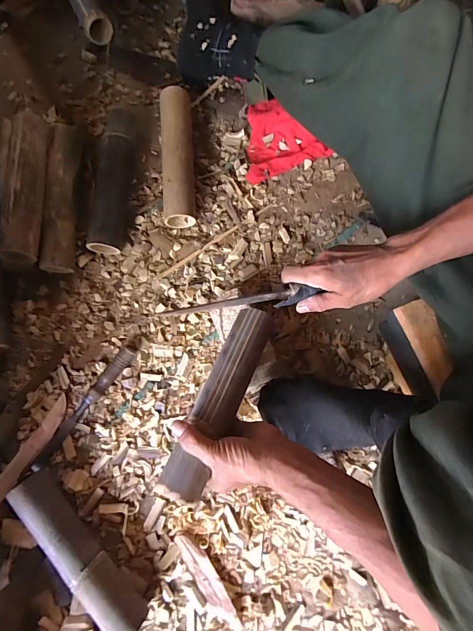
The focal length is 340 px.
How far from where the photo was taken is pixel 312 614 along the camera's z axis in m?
0.50

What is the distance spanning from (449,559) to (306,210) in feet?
1.89

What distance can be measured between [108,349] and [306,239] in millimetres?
405

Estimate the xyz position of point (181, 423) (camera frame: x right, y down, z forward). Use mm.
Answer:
(-65, 130, 405)

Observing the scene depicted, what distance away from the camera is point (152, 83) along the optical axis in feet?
2.25

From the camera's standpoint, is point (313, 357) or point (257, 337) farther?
point (313, 357)

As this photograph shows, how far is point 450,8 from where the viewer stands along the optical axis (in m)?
0.39

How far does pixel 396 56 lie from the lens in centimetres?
43.0

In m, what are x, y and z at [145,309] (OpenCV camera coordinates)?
(-0.163, -0.011, 0.606)

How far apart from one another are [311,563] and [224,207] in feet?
1.98

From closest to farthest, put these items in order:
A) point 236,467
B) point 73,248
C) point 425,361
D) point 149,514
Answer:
point 236,467, point 425,361, point 149,514, point 73,248

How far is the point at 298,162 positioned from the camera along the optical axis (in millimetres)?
627

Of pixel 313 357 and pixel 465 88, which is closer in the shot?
pixel 465 88

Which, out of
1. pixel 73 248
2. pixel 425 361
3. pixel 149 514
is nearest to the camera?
pixel 425 361

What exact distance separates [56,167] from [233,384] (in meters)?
0.50

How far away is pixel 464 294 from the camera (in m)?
0.38

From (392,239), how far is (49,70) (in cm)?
76.1

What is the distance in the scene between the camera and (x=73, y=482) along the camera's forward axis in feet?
1.78

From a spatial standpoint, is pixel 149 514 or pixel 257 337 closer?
pixel 257 337

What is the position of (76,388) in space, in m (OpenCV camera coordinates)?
(-0.273, 0.124, 0.578)

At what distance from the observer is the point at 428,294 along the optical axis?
0.43m

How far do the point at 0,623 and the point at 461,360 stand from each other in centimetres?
76.1

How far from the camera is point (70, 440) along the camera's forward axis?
1.839 feet
